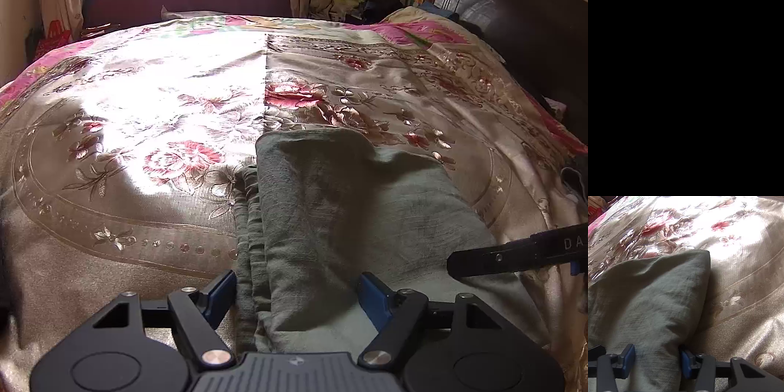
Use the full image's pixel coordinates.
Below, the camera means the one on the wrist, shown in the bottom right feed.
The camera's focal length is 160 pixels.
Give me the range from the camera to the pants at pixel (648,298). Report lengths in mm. 162 millimeters.
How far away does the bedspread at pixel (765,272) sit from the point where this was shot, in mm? 152 millimeters.
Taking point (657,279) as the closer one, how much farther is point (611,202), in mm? 1472 millimeters.
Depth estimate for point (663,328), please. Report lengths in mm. 131 millimeters.
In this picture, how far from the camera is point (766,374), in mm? 68 millimeters.
